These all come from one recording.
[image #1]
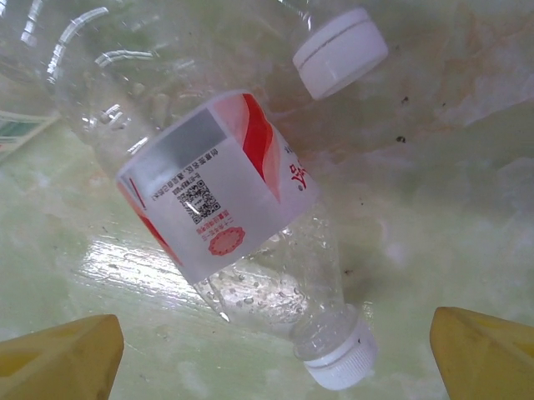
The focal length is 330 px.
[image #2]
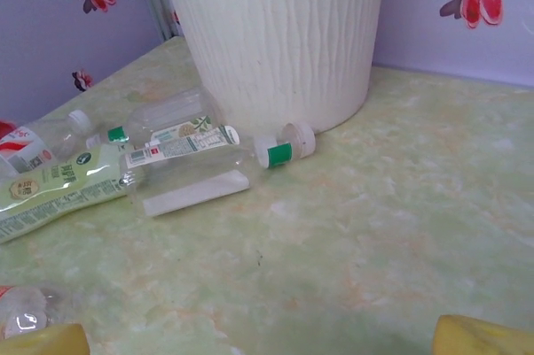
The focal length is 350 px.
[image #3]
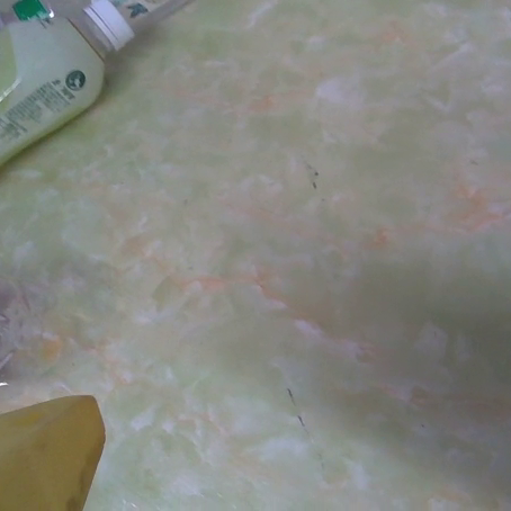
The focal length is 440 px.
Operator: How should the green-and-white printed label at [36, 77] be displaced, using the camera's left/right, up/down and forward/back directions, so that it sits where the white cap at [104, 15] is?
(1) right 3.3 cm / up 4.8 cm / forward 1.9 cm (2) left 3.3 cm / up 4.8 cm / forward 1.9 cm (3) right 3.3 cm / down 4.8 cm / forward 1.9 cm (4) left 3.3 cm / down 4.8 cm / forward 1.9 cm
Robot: 1
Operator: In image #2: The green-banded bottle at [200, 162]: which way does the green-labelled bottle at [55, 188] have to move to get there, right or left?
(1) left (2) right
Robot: 2
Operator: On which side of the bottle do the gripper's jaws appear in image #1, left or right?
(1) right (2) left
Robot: 1
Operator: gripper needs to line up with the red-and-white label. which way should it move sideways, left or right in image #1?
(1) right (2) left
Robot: 2
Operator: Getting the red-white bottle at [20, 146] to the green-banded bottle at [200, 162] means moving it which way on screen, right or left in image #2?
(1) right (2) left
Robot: 1
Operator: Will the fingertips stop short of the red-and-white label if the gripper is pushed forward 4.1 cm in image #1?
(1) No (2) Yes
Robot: 1
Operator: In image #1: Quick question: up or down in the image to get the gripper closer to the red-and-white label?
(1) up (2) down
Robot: 1
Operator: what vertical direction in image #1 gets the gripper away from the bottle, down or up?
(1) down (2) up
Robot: 1
